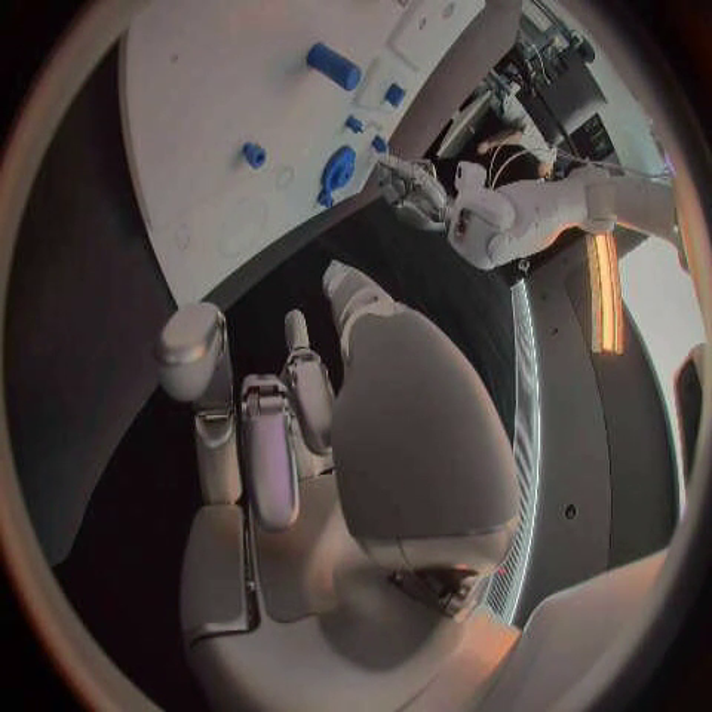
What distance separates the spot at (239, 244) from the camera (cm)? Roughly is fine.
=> 19
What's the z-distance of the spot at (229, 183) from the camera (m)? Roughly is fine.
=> 0.12
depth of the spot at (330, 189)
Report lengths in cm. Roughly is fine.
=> 25
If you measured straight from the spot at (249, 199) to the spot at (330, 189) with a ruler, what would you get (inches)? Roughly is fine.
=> 5
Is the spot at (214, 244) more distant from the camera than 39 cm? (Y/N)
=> N
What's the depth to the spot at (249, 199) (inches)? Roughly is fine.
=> 6
